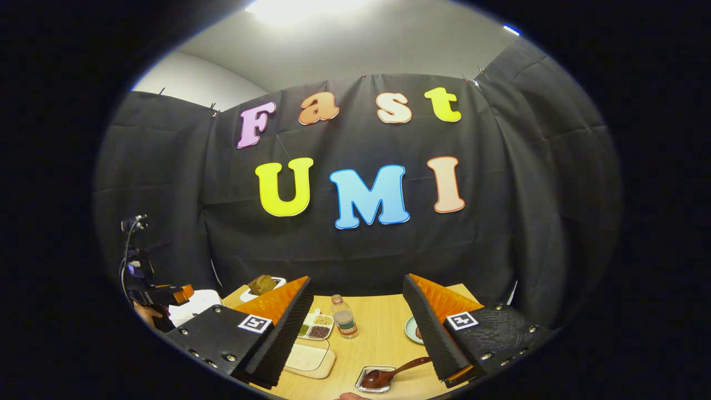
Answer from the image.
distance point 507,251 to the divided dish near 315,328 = 102 cm
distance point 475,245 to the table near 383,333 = 65 cm
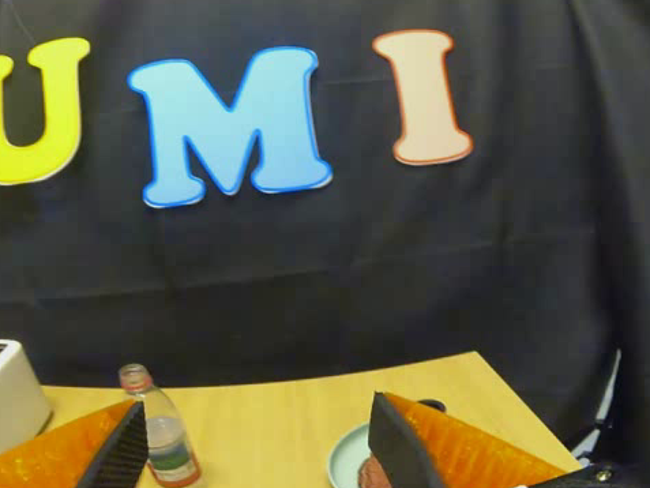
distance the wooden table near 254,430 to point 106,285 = 43 cm
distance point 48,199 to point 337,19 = 70 cm
